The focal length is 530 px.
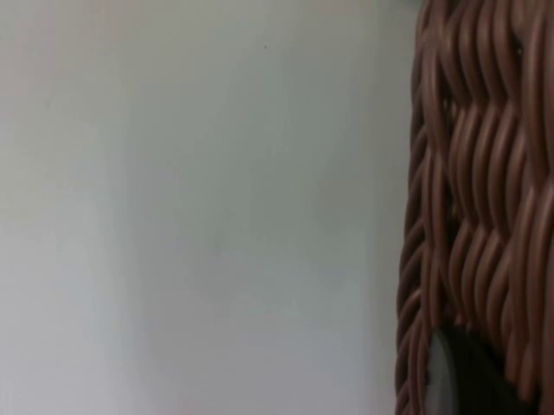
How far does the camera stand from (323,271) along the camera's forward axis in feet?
0.84

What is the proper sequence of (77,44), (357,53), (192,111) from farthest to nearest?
(357,53) > (192,111) > (77,44)

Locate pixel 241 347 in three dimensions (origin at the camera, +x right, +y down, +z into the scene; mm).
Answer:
(-18, 60, 245)

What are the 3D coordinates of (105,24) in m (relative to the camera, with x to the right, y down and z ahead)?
(-0.064, -0.071, 0.197)

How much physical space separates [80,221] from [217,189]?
0.184ft

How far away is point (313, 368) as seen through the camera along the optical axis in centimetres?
26.4

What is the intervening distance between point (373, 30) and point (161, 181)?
11.8cm

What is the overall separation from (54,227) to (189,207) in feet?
0.17

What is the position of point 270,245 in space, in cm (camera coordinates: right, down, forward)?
(-0.5, 1.3, 24.1)

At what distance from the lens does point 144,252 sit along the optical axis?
0.22 meters

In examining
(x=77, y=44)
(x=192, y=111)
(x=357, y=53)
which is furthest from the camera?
(x=357, y=53)

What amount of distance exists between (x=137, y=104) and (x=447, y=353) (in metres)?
0.14

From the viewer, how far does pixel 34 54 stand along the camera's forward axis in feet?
0.62

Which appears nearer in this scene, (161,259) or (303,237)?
(161,259)

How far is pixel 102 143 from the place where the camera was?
204 millimetres

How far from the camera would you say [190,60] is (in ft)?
0.69

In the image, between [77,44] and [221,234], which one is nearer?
[77,44]

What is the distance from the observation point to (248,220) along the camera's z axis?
0.23 metres

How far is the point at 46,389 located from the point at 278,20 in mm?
177

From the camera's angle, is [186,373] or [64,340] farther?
[186,373]

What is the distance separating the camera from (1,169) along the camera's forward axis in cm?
19.2

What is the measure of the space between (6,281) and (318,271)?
0.13 meters

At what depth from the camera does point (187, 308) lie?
23.0 cm
